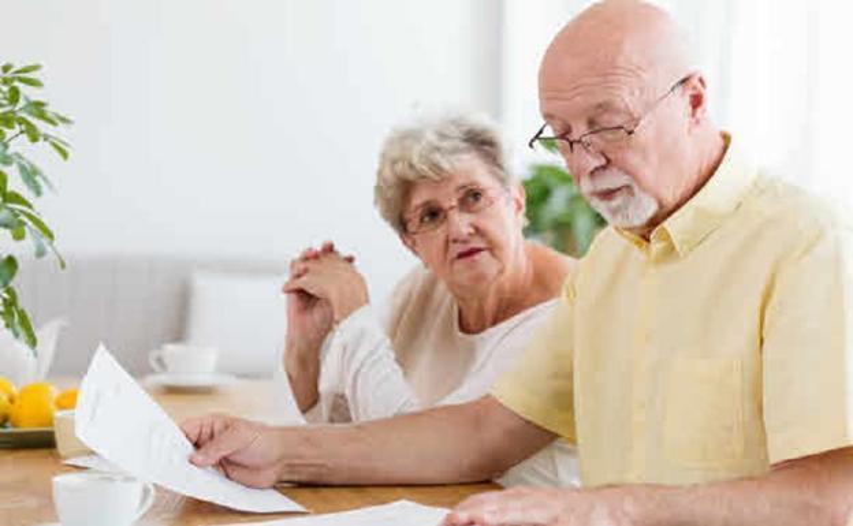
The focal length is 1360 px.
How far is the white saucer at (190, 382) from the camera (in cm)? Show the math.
Opposite edges: (144, 382), (236, 381)
True size ≈ 18.4 cm
Apparent size = √((236 - 144)² + (382 - 381)²) = 92 px
Distance = focal length × true size / apparent size = 1360 × 18.4 / 92 = 272.0 cm
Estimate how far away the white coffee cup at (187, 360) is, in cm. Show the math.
Opposite edges: (148, 358), (218, 358)
True size ≈ 14.3 cm
Apparent size = 218 - 148 = 70 px
Distance = focal length × true size / apparent size = 1360 × 14.3 / 70 = 277.8 cm
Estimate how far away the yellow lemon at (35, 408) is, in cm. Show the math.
Opposite edges: (10, 407), (56, 407)
True size ≈ 6.7 cm
Apparent size = 56 - 10 = 46 px
Distance = focal length × true size / apparent size = 1360 × 6.7 / 46 = 198.1 cm
